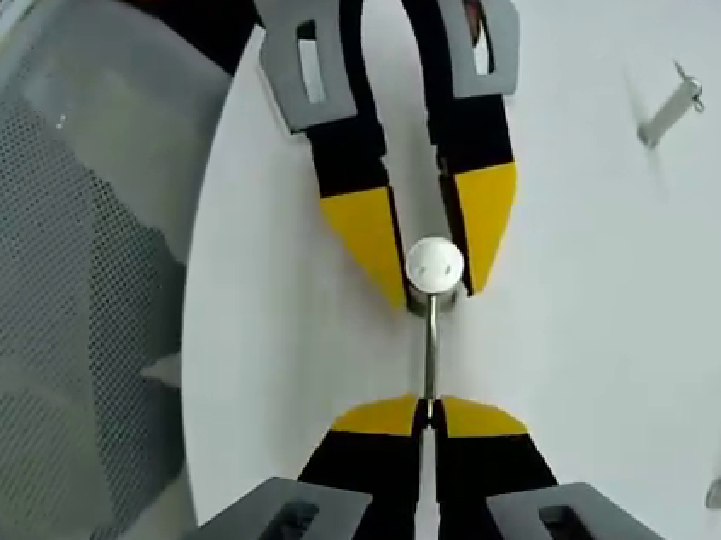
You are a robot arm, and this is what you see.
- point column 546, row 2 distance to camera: 21 cm
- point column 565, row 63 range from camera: 20 cm
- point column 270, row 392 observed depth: 18 cm
